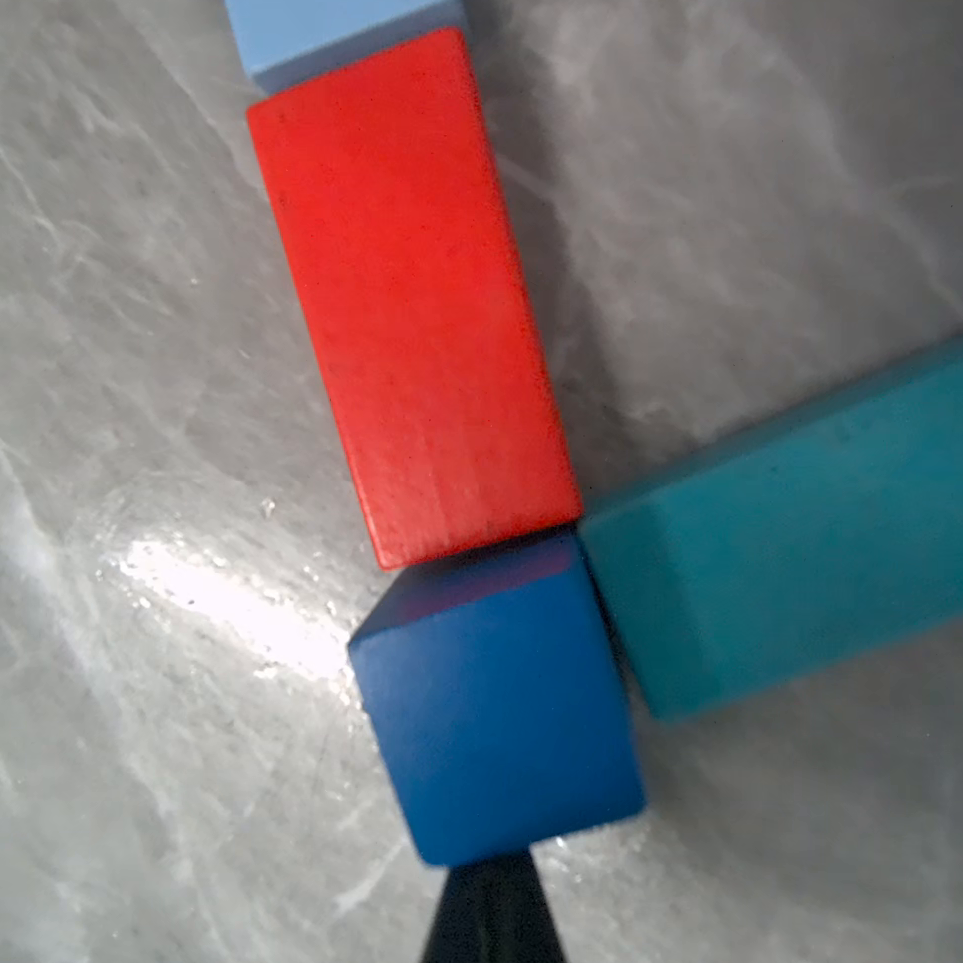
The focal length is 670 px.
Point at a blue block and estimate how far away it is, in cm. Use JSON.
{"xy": [479, 648], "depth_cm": 7.8}
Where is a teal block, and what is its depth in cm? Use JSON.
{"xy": [898, 502], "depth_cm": 8.6}
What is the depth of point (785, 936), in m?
0.112
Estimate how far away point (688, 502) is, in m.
0.089
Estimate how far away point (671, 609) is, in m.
0.091
